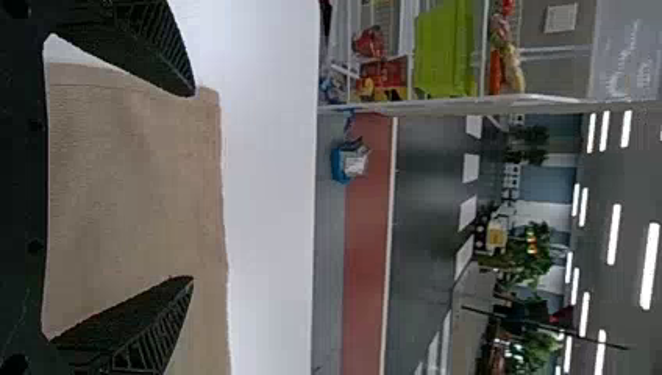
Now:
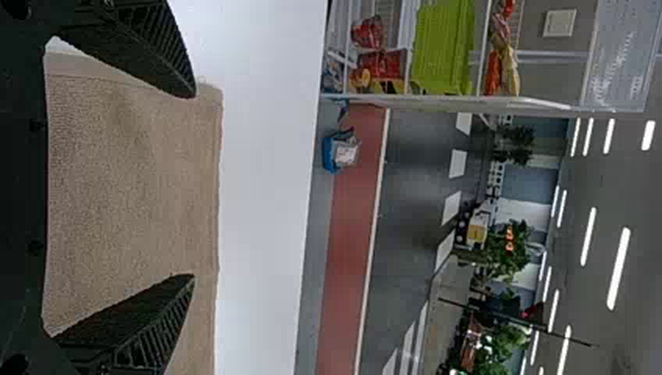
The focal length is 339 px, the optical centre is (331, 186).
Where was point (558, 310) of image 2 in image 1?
[589, 313]
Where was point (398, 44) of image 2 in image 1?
[399, 52]
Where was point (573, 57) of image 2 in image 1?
[577, 50]
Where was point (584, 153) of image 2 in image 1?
[602, 149]
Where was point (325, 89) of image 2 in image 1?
[330, 101]
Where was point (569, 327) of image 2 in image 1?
[602, 330]
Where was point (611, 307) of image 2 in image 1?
[646, 306]
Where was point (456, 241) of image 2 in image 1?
[476, 247]
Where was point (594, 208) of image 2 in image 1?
[617, 205]
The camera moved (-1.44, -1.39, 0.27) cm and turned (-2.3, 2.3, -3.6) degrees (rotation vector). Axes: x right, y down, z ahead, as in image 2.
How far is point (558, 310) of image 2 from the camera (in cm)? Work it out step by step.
Same point in image 1: (589, 313)
Lens distortion: small
With the camera's turn undone = (589, 313) rotated by (2.3, -2.3, 3.6) degrees = (557, 309)
Disparity in x = 557 - 558 = -1 px, too small to triangulate
Depth ≈ 851.2 cm
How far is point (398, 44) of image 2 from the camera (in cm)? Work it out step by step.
Same point in image 1: (399, 52)
Lens distortion: small
With the camera's turn undone = (399, 52) rotated by (2.3, -2.3, 3.6) degrees = (395, 41)
Disparity in x = 395 - 398 = -3 px, too small to triangulate
Depth ≈ 157.2 cm
